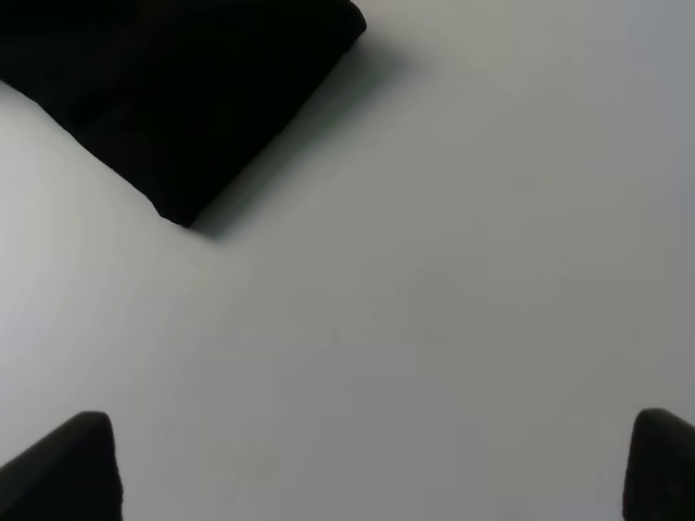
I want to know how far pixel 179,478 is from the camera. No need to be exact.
34 cm

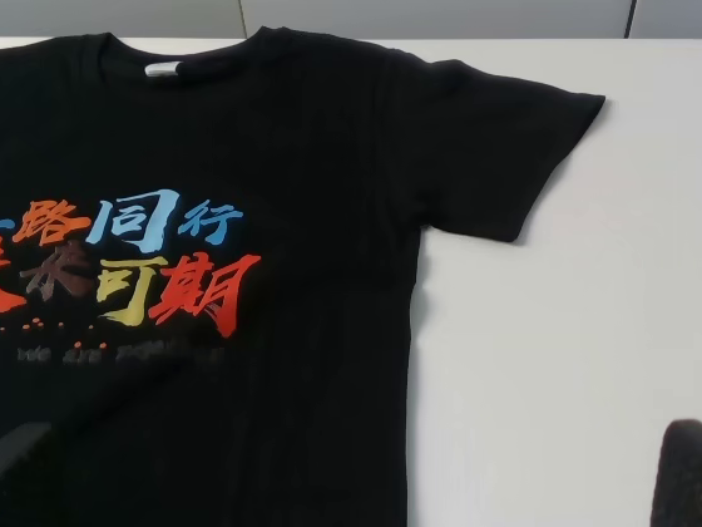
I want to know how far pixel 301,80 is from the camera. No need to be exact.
61 cm

